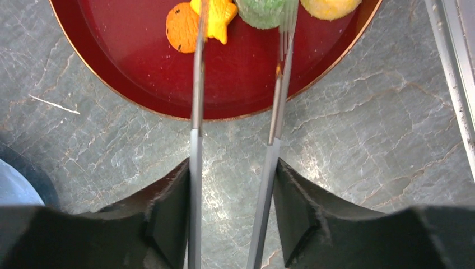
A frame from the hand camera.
Suppose the picture were reflected as in a mirror. Where would the orange biscuit sit relative to the gripper, right or left? Format: JSON
Answer:
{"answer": "right"}
Of the two upright gridlines in a rule-of-thirds overlay, which one, left or right, is closer to the red tray at x=112, y=29? Format: JSON
Answer:
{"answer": "left"}
Suppose the image were accidentally flipped left-to-right. On which side of centre would the red tray at x=112, y=29 then be, right or left? Format: JSON
Answer:
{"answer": "right"}
